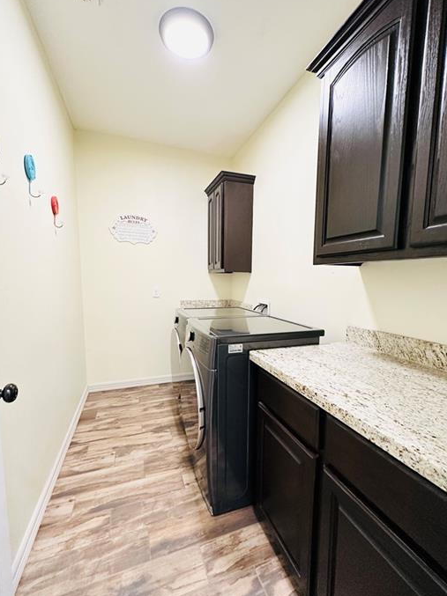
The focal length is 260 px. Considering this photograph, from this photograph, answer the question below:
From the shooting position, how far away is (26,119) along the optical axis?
1453mm

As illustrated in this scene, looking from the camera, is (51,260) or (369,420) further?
(51,260)

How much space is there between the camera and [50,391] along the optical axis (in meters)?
1.64

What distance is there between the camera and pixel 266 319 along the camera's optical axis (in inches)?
75.1

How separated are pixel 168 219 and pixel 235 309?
4.29 feet

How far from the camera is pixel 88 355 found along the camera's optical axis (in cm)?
287

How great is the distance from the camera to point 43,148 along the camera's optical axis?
1.73 meters

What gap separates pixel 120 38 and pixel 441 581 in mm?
2598

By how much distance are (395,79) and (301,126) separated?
1078 mm

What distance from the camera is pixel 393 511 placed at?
56 cm

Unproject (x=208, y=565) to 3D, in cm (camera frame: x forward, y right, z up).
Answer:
(109, -6, -117)

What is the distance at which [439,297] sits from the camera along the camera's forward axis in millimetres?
1029

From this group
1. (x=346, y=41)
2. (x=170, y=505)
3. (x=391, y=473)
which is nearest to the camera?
(x=391, y=473)

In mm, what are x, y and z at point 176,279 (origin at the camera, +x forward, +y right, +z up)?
(3118, -530, 203)

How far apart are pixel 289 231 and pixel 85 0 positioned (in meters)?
1.67

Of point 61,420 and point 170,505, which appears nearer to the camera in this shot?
point 170,505

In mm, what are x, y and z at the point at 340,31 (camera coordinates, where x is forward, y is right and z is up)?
(1082, 468, 1050)

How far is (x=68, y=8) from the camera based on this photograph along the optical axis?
1.52m

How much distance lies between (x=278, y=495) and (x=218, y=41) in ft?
7.98

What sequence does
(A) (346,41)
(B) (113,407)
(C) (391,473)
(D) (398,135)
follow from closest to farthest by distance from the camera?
1. (C) (391,473)
2. (D) (398,135)
3. (A) (346,41)
4. (B) (113,407)

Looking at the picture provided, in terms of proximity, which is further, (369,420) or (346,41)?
(346,41)

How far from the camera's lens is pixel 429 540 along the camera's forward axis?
483 millimetres

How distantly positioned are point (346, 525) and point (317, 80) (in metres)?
2.27
